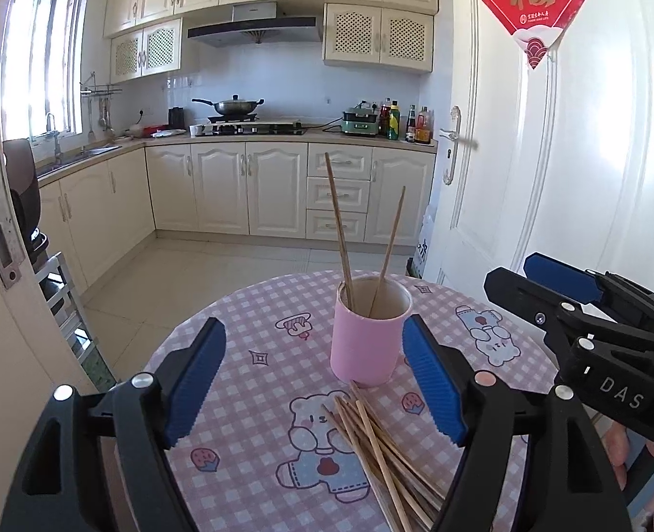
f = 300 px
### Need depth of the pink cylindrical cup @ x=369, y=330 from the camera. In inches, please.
The camera is 11.1 inches from the pink cylindrical cup @ x=369, y=330.

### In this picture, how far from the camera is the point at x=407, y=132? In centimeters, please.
I'd say 180.9 centimeters.

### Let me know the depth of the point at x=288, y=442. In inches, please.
Roughly 10.4 inches.

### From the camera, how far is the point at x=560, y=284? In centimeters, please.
That's 14.3 centimeters.

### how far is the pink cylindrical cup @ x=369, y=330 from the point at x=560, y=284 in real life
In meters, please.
~0.180 meters

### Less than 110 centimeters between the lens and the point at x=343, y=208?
no

